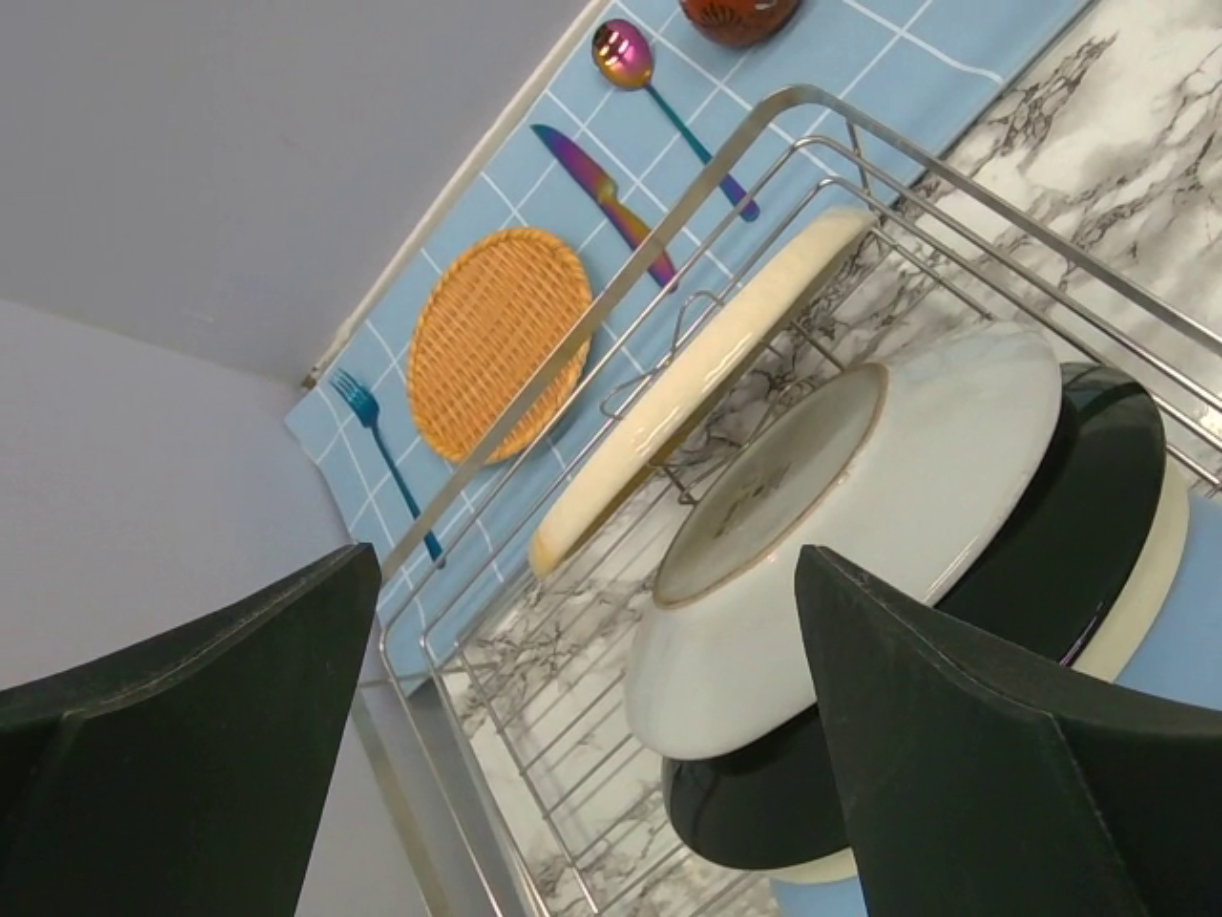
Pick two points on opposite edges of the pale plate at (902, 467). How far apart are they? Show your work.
Actual size ~ 19.3 cm
Opposite edges: (627, 701), (1051, 350)
Size in pixels = sqrt((1051 - 627)**2 + (701 - 350)**2) = 550 px
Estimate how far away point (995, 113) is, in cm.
39.2
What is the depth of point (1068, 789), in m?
0.061
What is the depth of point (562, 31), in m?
0.603
